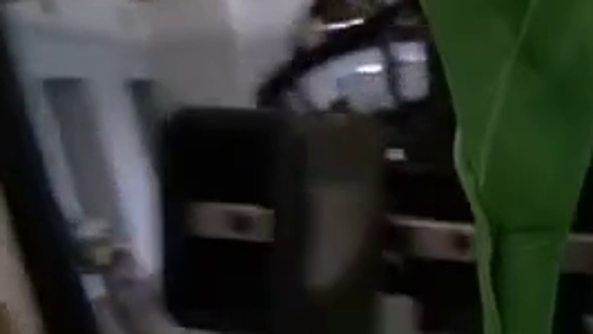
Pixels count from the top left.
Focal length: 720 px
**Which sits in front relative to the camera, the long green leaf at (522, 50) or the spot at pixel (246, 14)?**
The long green leaf at (522, 50) is in front.

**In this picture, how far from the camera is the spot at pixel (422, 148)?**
Looks like 17 centimetres.

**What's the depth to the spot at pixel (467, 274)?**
Depth: 16 centimetres.

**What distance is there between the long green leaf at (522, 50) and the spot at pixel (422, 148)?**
roughly 7 centimetres

